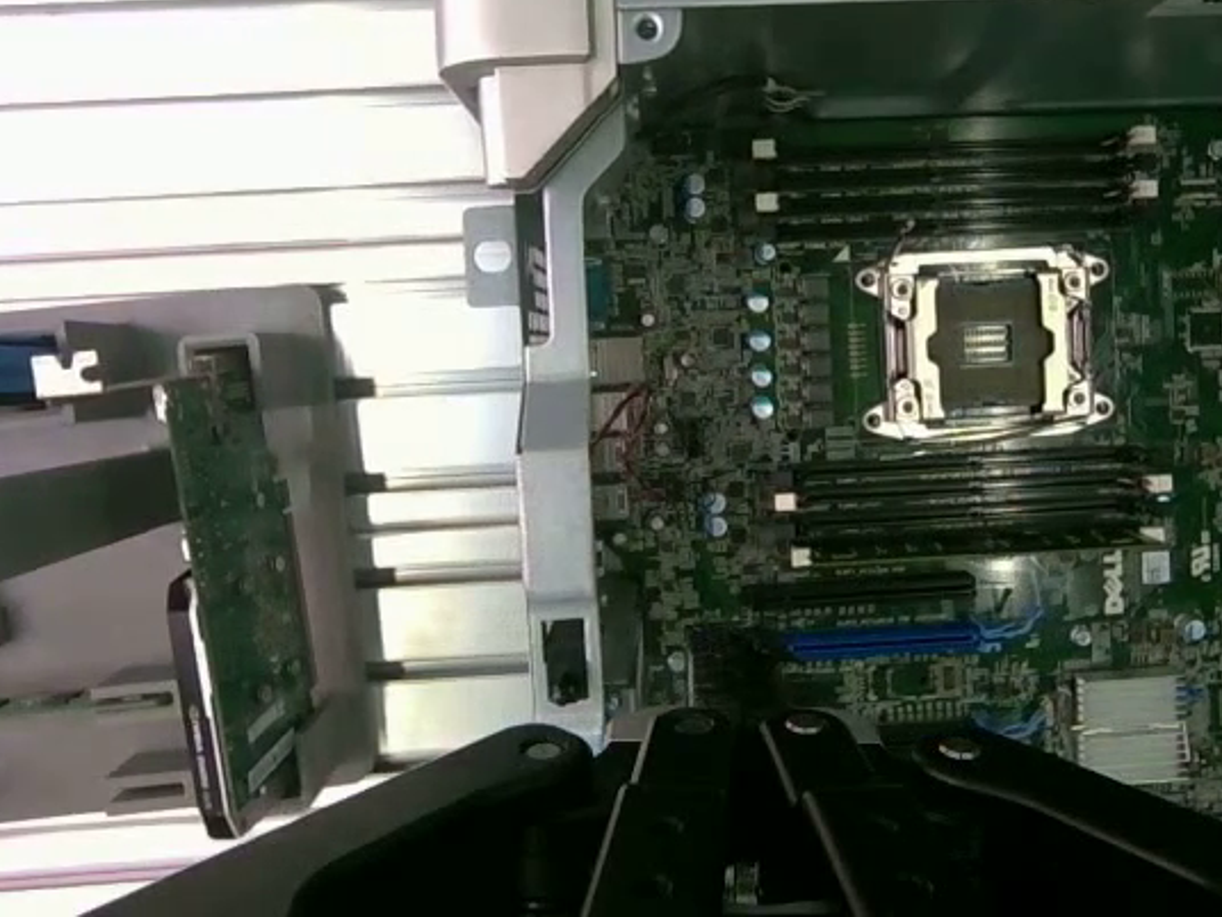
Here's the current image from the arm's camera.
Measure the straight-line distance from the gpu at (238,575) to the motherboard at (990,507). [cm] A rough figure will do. I'd say 28 cm.
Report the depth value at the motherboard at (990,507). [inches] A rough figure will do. The camera is 14 in from the motherboard at (990,507).
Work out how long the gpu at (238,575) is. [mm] 164 mm.
